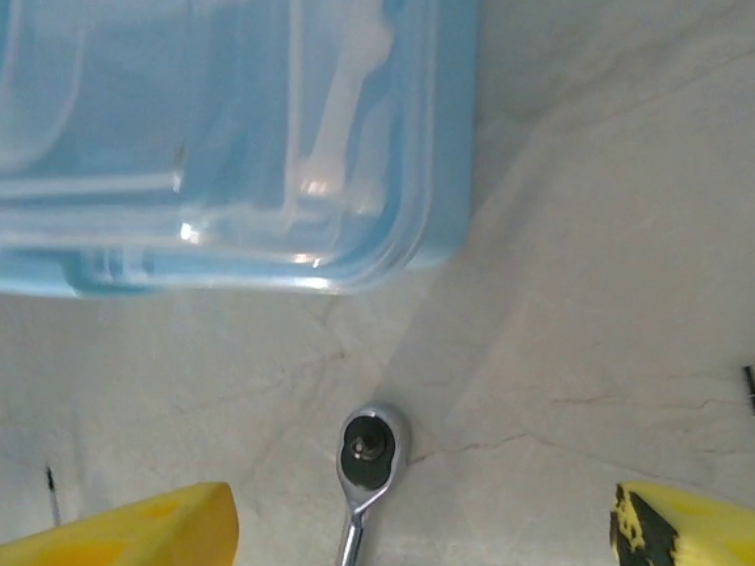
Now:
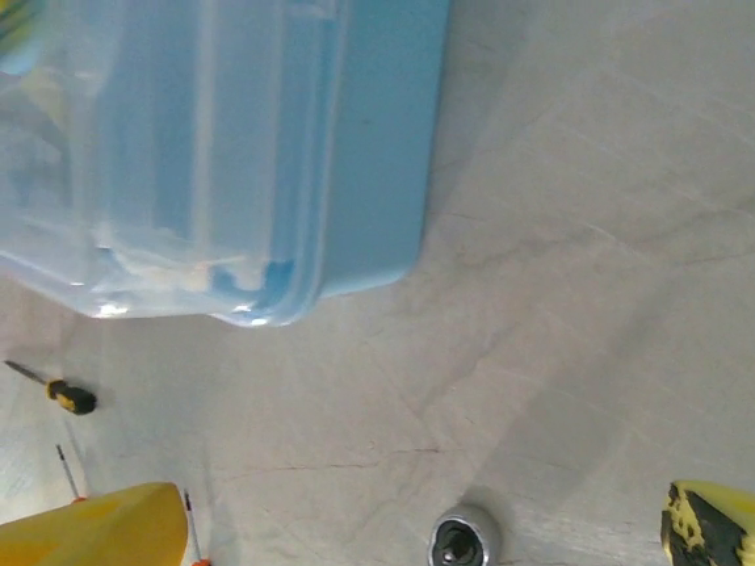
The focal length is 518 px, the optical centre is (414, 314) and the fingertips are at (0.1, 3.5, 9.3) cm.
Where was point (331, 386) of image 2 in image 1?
[227, 310]
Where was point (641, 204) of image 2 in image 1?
[535, 79]
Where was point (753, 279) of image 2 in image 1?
[620, 136]
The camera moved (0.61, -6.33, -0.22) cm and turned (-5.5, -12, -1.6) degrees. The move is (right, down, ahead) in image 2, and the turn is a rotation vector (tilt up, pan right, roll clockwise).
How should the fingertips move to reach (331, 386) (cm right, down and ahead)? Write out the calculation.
In image 1: (227, 310)
Lens distortion: small
Corrected for the turn = (227, 310) rotated by (5.5, 12, 1.6) degrees = (343, 258)
Shift in y = 258 - 386 = -128 px
Pixels from centre = 258 - 314 = -56 px
Depth = (focal length × move down - pixels from centre × move ahead) / shift = (518 × (-6.33) - (-56) × (-0.22)) / (-128) = (-3278.94 - 12.32) / (-128) = -3291.26 / (-128) = 25.7 cm
Right of the camera = (x - centre x) × depth / focal length = (331 - 414) × 25.7 / 518 = -4.1 cm
Down from the camera = (y - centre y) × depth / focal length = (386 - 314) × 25.7 / 518 = 3.6 cm
From the fingertips = (right, down, depth) - fingertips = (-4.1, 3.6, 25.7) - (0.1, 3.5, 9.3) = (-4.2, 0.1, 16.4) cm
Is that point where the fingertips would close? no
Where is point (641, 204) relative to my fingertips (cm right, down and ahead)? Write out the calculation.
In image 1: (535, 79)
Lens distortion: small
Corrected for the turn = (535, 79) rotated by (5.5, 12, 1.6) degrees = (676, 0)
Shift in y = 0 - 204 = -204 px
Pixels from centre = 0 - 314 = -314 px
Depth = (focal length × move down - pixels from centre × move ahead) / shift = (518 × (-6.33) - (-314) × (-0.22)) / (-204) = (-3278.94 - 69.08) / (-204) = -3348.02 / (-204) = 16.4 cm
Right of the camera = (x - centre x) × depth / focal length = (641 - 414) × 16.4 / 518 = 7.2 cm
Down from the camera = (y - centre y) × depth / focal length = (204 - 314) × 16.4 / 518 = -3.5 cm
From the fingertips = (right, down, depth) - fingertips = (7.2, -3.5, 16.4) - (0.1, 3.5, 9.3) = (7.1, -7.0, 7.1) cm
Is that point where the fingertips would close? no
